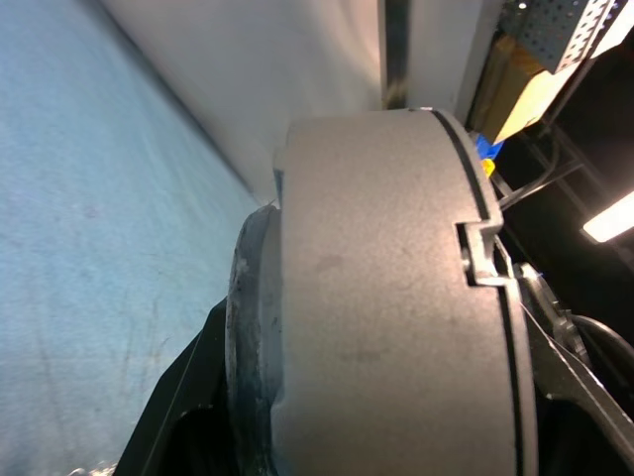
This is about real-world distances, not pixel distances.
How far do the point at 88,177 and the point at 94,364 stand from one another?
14.3 centimetres

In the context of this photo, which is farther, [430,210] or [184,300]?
[184,300]

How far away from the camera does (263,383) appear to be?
0.211 feet

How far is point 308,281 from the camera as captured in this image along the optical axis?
0.061m

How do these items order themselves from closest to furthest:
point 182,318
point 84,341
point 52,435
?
point 52,435 < point 84,341 < point 182,318

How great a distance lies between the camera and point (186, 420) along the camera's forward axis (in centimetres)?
6.3

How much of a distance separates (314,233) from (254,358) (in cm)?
2.3

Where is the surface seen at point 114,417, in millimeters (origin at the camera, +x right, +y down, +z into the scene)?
(-93, 82, 179)

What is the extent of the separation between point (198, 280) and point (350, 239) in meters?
0.315

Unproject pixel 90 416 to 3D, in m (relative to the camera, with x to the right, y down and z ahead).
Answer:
(-0.098, 0.076, 0.167)

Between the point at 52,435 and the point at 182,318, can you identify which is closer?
the point at 52,435

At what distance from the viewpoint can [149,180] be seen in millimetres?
363

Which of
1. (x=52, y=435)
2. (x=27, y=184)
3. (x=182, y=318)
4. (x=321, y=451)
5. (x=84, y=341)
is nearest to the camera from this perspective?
(x=321, y=451)

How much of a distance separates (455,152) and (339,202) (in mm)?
23

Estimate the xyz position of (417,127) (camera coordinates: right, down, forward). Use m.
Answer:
(0.018, -0.021, 0.071)

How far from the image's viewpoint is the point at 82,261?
8.59 inches

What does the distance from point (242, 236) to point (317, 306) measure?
2.6cm

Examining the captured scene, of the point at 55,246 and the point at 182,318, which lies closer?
the point at 55,246

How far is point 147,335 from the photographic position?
0.782 ft

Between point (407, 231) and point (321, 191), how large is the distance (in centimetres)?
1.6

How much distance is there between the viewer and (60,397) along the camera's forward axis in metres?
0.159

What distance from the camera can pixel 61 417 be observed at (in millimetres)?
155

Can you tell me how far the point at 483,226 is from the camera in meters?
0.063
